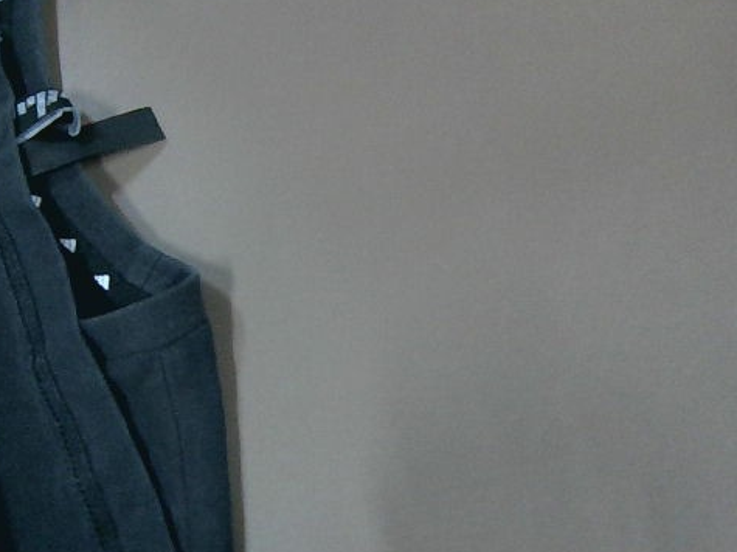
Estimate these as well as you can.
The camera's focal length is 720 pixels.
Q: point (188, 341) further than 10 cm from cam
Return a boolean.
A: True
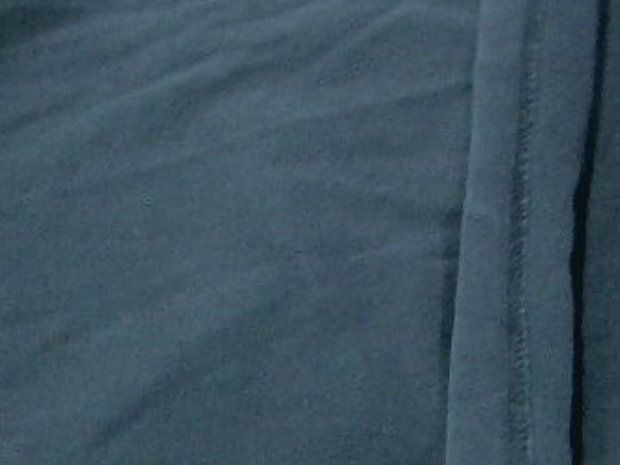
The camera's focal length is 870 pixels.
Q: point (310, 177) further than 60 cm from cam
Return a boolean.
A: False
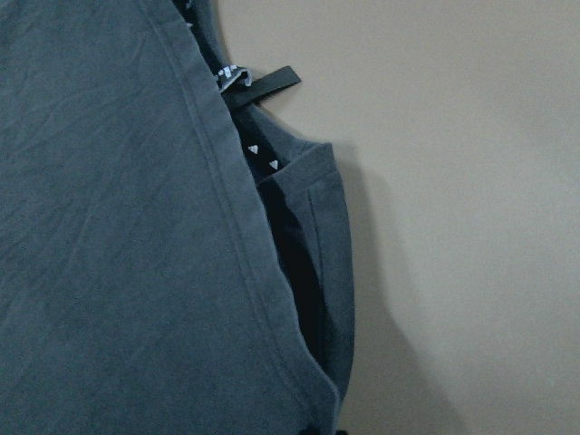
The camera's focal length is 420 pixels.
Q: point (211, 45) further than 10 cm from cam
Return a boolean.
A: True
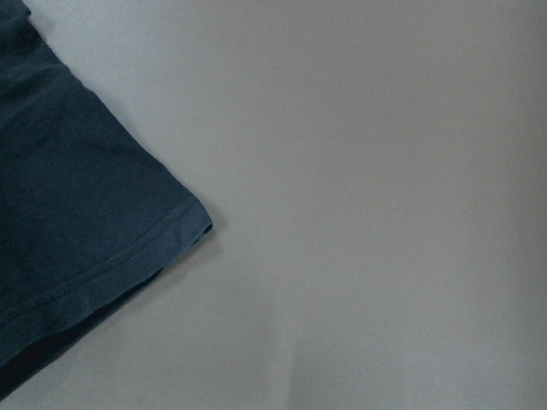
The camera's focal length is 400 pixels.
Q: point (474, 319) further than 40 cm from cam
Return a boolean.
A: False
